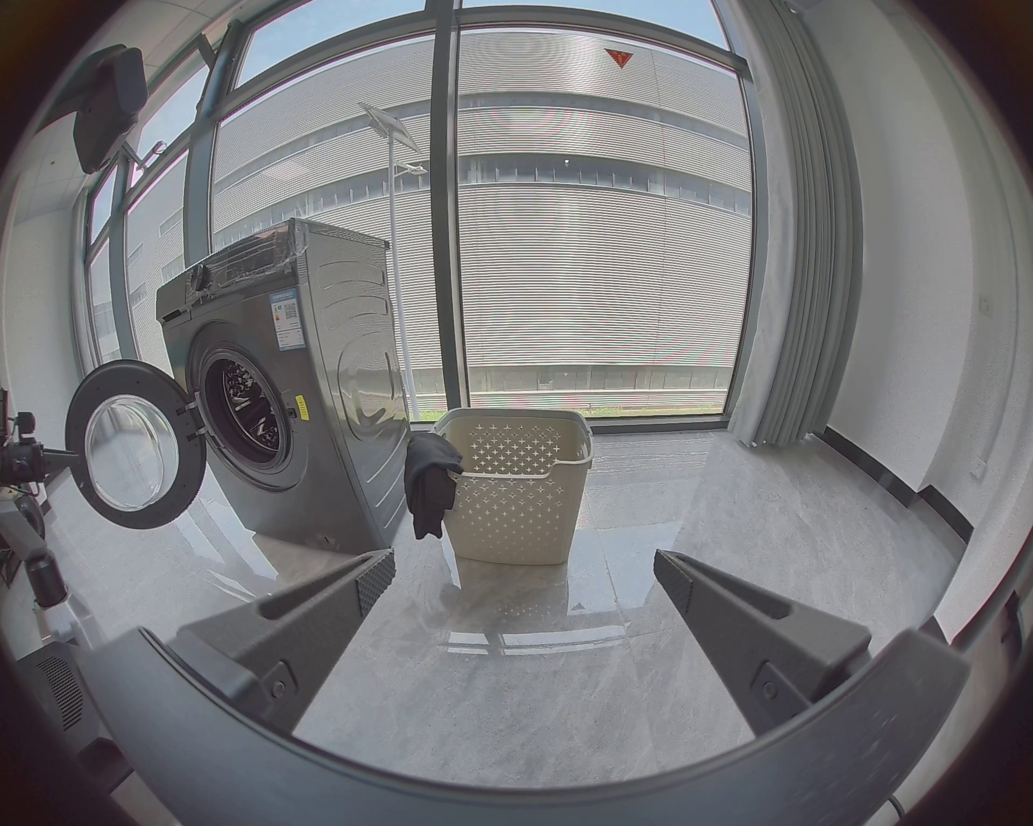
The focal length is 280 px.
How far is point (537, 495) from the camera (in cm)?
57.2
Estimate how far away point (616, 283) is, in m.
1.11
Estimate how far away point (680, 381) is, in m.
1.31
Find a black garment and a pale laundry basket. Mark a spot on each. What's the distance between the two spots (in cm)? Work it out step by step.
Black garment: at (432, 457), depth ≈ 52.8 cm
Pale laundry basket: at (525, 460), depth ≈ 81.5 cm
Gap across the image ≈ 19.7 cm
Depth gap = 81.5 - 52.8 = 28.7 cm
Total distance = √(gap across the image² + depth gap²) = √(19.7² + 28.7²) = 34.8 cm
